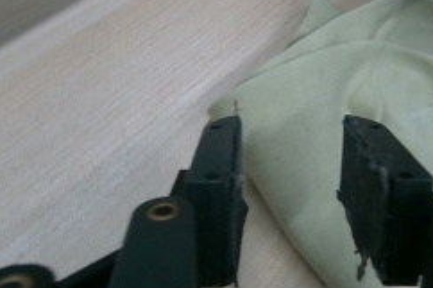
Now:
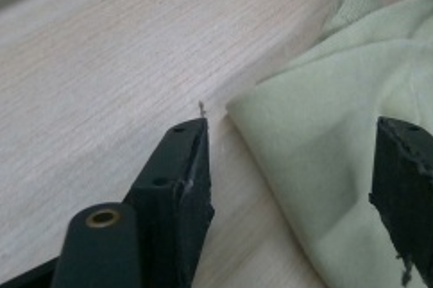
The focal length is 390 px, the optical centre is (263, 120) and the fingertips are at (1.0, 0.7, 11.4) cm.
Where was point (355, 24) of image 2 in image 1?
[319, 29]
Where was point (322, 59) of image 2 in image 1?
[289, 62]
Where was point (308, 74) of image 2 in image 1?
[277, 76]
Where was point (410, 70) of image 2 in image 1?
[372, 67]
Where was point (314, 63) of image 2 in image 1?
[281, 66]
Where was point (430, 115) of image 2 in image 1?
[392, 106]
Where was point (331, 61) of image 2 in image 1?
[297, 63]
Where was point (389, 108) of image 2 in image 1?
[354, 102]
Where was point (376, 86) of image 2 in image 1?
[341, 84]
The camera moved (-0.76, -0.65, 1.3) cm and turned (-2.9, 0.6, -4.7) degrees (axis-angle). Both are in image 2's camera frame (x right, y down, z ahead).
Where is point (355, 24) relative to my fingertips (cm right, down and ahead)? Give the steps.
Same point in image 1: (319, 29)
Lens distortion: small
Without the rotation = (319, 29) rotated by (2.9, -0.6, 4.7) degrees = (324, 13)
Parallax in x = 324 - 355 = -31 px
Pixels from centre = 324 - 263 = 61 px
Depth = (focal length · move right - pixels from centre · move ahead) / parallax = (390 · (-0.76) - 61 · 1.3) / (-31) = (-296.4 - 79.3) / (-31) = -375.7 / (-31) = 12.1 cm
Right of the camera = (x - centre x) · depth / focal length = (355 - 263) · 12.1 / 390 = 2.9 cm
Down from the camera = (y - centre y) · depth / focal length = (24 - 120) · 12.1 / 390 = -3.0 cm
Offset = (right, down, depth) - fingertips = (2.9, -3.0, 12.1) - (1.0, 0.7, 11.4) = (1.9, -3.7, 0.7) cm
Would the fingertips close on that exact spot? no
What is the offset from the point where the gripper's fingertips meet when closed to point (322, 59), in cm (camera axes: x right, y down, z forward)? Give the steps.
Same point in image 1: (289, 62)
Lens distortion: small
Without the rotation = (289, 62) rotated by (2.9, -0.6, 4.7) degrees = (291, 44)
Parallax in x = 291 - 322 = -31 px
Pixels from centre = 291 - 263 = 28 px
Depth = (focal length · move right - pixels from centre · move ahead) / parallax = (390 · (-0.76) - 28 · 1.3) / (-31) = (-296.4 - 36.4) / (-31) = -332.8 / (-31) = 10.7 cm
Right of the camera = (x - centre x) · depth / focal length = (322 - 263) · 10.7 / 390 = 1.6 cm
Down from the camera = (y - centre y) · depth / focal length = (59 - 120) · 10.7 / 390 = -1.7 cm
Offset = (right, down, depth) - fingertips = (1.6, -1.7, 10.7) - (1.0, 0.7, 11.4) = (0.6, -2.4, -0.7) cm
Would the fingertips close on that exact spot? no
